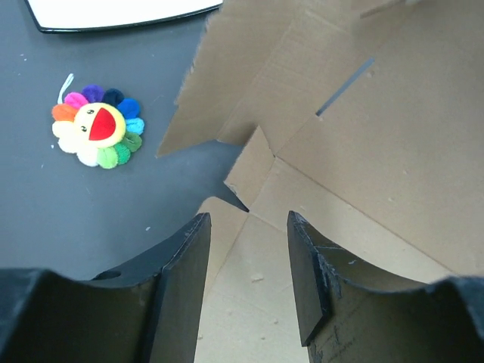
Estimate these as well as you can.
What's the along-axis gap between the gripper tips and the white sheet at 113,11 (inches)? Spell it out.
Eight inches
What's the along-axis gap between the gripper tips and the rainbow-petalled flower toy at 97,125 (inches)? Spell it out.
Four inches
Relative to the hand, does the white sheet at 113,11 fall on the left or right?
Left
